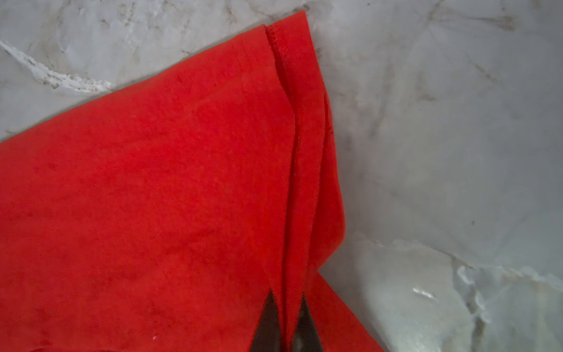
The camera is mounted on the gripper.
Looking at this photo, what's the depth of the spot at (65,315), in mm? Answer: Approx. 150mm.
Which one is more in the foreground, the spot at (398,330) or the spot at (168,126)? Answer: The spot at (398,330).
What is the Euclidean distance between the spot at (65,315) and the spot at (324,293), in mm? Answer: Approx. 157mm.
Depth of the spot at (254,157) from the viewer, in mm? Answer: Approx. 130mm.
